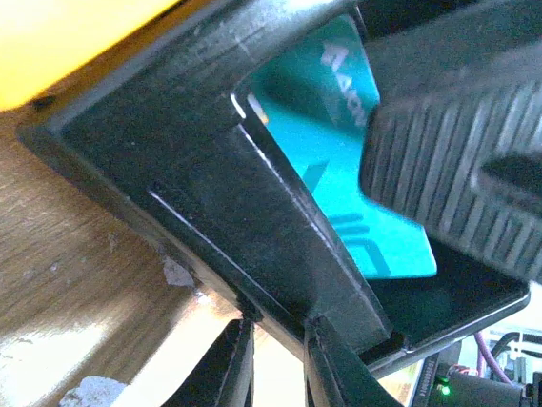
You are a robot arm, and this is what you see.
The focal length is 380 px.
checking depth order, the spot at <495, 278> or the spot at <334, 193> nearer the camera? Return JSON.
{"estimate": "spot at <334, 193>"}
what depth is the spot at <435, 39> at
[cm] Return JSON.
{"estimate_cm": 7.1}
Would you say the spot at <362, 81> lies more than 9 cm from where the camera is? Return JSON.
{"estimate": false}
Of the two, the spot at <415, 383> and the spot at <337, 202>, which one is farther back? Return JSON.
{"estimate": "spot at <415, 383>"}
Checking: how far is the spot at <230, 376> from the spot at <495, 278>, in cm? Return JSON.
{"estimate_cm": 8.5}
